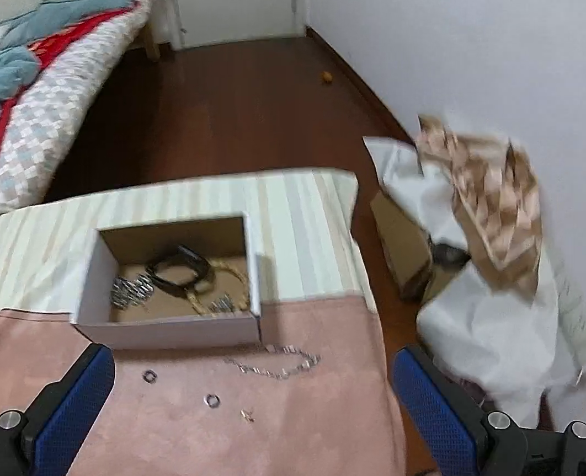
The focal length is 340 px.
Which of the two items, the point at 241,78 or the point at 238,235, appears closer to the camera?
the point at 238,235

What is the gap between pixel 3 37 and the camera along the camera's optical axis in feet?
3.993

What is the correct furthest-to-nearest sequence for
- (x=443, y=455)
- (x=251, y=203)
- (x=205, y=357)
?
(x=251, y=203)
(x=205, y=357)
(x=443, y=455)

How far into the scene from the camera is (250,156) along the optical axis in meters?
1.235

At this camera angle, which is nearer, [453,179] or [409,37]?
[453,179]

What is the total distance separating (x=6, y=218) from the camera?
436 mm

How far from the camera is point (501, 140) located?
0.710 m

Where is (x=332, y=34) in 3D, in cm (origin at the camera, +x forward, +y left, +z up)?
(171.7, -25.9, 117.6)

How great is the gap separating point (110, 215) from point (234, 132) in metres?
0.980

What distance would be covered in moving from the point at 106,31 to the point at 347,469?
1.546m

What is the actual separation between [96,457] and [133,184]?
1.055m

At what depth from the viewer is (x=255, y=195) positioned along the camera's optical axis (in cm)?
47.2

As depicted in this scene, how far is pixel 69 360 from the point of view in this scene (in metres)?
0.305

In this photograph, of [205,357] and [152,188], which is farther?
[152,188]

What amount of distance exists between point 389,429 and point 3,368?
450 mm

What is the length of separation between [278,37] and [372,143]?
163.1 cm

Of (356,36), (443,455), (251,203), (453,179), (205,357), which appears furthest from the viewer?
(356,36)

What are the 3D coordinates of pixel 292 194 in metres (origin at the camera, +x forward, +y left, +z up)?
(0.475, 0.001, 0.061)

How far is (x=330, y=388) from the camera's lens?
311mm

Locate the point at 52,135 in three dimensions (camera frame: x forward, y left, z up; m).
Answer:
(0.601, 0.531, 0.239)

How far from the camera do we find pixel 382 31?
1.177 metres

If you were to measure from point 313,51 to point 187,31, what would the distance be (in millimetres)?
862

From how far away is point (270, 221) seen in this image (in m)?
0.443
